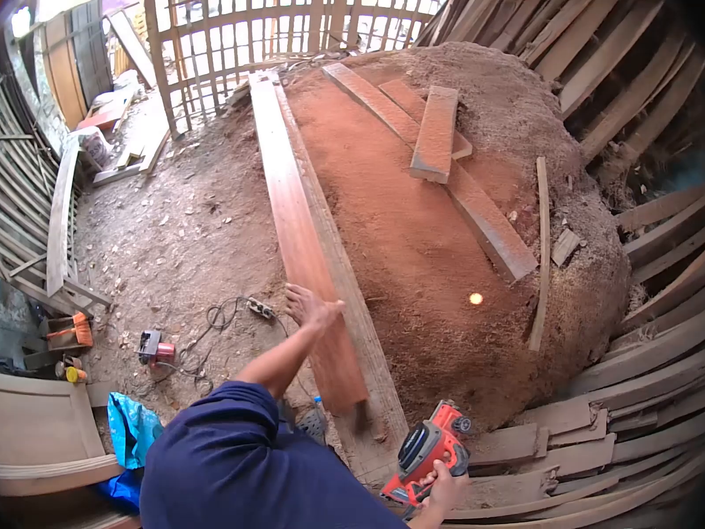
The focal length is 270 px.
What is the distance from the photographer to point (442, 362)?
93.0cm

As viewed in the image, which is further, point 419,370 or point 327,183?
point 327,183

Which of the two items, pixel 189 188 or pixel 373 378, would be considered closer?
pixel 373 378

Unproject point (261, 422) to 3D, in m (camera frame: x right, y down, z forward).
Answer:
(-0.096, 0.171, 0.245)

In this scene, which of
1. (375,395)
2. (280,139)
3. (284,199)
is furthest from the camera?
(280,139)

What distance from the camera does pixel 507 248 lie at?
0.77 meters

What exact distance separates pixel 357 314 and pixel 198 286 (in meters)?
1.23

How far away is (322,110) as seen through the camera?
3.905 ft

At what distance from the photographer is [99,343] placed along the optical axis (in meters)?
1.17

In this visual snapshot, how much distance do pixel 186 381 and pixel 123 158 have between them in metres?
2.14

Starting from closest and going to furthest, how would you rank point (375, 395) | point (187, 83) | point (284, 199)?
1. point (375, 395)
2. point (284, 199)
3. point (187, 83)

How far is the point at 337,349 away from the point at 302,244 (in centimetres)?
30.1

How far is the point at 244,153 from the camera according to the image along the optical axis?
71.79 inches

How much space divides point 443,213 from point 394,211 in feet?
0.57

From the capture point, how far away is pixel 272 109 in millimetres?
1059

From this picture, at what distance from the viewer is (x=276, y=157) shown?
896mm

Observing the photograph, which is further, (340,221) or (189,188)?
(189,188)

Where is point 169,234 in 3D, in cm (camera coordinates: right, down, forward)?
(-125.5, -21.1, 155.9)

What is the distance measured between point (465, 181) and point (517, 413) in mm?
1141

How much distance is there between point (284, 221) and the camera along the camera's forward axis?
2.554 feet

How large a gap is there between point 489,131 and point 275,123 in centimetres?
91.6

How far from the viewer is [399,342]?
93.0cm

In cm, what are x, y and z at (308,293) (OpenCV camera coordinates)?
(-10.6, 7.0, 64.7)
